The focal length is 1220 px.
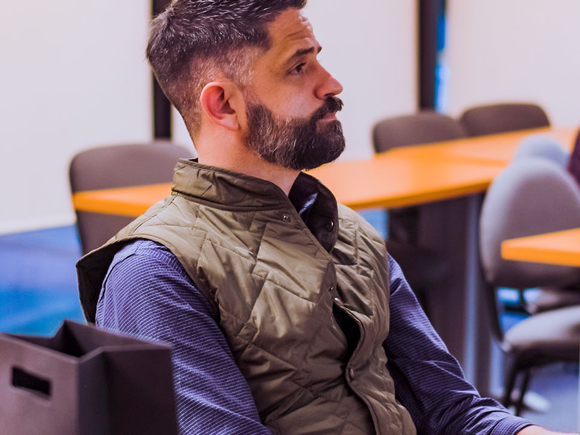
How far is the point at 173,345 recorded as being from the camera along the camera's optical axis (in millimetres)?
1520

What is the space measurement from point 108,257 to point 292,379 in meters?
0.30

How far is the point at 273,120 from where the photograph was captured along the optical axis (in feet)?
5.75

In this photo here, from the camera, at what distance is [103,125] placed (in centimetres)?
588

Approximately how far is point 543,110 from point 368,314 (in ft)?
14.7

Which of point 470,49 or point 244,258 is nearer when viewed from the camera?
point 244,258

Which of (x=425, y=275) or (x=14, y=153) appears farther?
(x=14, y=153)

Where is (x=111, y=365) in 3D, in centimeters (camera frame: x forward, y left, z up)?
(106, 16, -13)

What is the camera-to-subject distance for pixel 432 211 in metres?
4.31

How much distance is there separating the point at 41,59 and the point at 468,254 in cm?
231

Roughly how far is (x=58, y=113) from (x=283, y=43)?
159 inches

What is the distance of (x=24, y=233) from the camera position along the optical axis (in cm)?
565

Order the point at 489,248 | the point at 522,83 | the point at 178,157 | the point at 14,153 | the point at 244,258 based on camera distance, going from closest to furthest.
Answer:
the point at 244,258 → the point at 489,248 → the point at 178,157 → the point at 14,153 → the point at 522,83

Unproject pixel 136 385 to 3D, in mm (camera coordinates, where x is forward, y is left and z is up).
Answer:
(1059, 134, -146)

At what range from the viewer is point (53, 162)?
5.69 metres

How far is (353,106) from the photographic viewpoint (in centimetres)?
709

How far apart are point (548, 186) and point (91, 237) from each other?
1.35 metres

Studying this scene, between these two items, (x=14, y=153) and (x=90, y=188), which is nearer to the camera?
(x=90, y=188)

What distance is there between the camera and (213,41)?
69.8 inches

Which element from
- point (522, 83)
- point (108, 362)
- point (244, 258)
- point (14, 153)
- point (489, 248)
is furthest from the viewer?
point (522, 83)

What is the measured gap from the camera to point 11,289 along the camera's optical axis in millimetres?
5717

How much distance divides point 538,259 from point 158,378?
7.09 ft

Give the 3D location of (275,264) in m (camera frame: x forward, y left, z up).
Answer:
(1.66, 0.02, -0.06)
